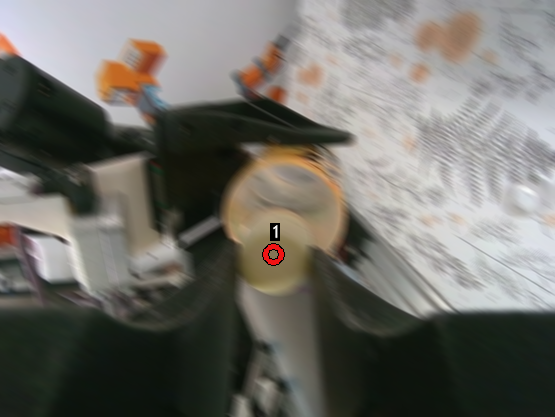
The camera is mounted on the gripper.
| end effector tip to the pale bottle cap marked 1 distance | 2.2 cm |
